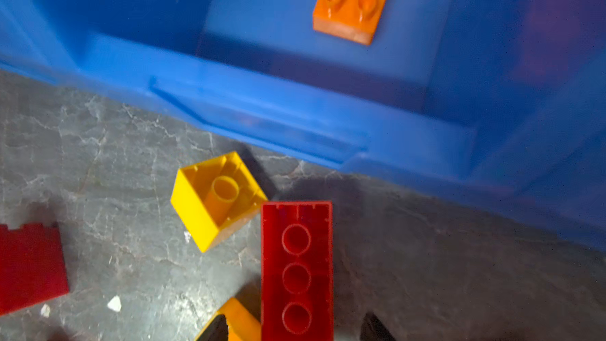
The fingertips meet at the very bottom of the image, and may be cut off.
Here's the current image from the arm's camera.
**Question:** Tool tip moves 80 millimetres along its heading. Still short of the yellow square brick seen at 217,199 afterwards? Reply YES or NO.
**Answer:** NO

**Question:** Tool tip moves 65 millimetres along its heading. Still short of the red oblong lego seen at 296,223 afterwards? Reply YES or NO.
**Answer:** NO

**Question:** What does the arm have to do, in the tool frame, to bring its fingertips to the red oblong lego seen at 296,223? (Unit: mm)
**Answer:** 4 millimetres right; 31 millimetres up; 26 millimetres forward

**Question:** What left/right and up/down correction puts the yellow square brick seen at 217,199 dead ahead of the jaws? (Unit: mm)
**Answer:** 33 millimetres left; 40 millimetres up

